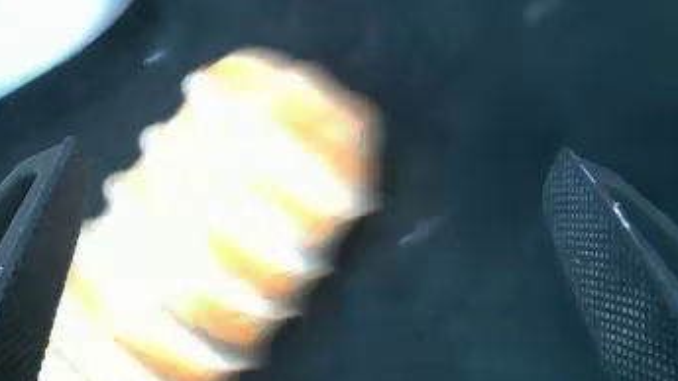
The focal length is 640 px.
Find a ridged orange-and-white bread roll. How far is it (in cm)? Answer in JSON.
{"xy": [203, 250], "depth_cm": 16.6}
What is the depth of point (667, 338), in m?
0.089
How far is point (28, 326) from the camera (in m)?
0.099
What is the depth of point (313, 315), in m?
0.193
